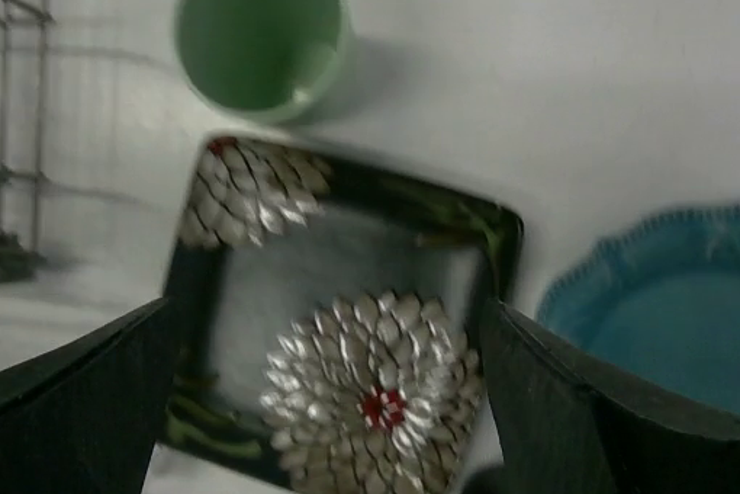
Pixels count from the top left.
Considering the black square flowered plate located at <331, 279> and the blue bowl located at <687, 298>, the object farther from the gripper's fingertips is the blue bowl.
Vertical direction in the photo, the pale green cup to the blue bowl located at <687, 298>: down.
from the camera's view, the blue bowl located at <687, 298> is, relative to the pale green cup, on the right.
